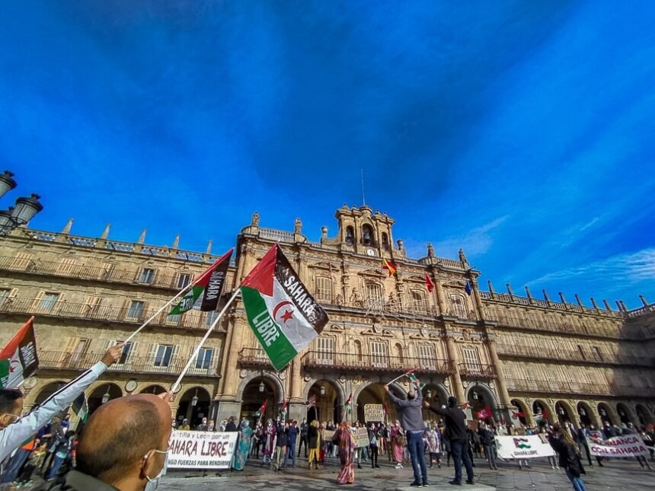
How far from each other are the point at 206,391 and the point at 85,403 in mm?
13731

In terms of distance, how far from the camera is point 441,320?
26.8 meters

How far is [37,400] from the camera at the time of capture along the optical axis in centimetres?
1878

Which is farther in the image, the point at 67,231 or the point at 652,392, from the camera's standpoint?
the point at 652,392

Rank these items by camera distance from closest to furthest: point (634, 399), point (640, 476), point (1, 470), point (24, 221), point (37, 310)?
point (1, 470), point (24, 221), point (640, 476), point (37, 310), point (634, 399)

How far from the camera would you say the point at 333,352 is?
22.9 metres

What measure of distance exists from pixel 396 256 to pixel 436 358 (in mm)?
9125

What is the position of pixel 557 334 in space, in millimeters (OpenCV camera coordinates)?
(24075, 9312, 33531)

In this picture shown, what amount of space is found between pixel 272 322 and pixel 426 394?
21.9 metres

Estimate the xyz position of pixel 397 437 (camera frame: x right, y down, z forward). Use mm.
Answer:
(3258, 8972, 15000)

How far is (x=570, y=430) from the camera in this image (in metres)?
17.1

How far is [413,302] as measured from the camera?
27.2 meters

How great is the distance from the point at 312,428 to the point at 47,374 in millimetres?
17069

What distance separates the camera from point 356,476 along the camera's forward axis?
34.5 ft

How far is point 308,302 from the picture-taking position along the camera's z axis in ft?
25.9

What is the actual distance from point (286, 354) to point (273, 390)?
18.4m

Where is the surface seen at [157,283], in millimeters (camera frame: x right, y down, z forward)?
(-12690, 2839, 23922)

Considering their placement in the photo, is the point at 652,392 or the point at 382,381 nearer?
the point at 382,381

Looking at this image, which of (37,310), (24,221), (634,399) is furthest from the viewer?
(634,399)

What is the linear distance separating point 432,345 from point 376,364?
551 cm

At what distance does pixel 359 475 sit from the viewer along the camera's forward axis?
35.2ft

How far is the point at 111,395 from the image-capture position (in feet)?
65.9
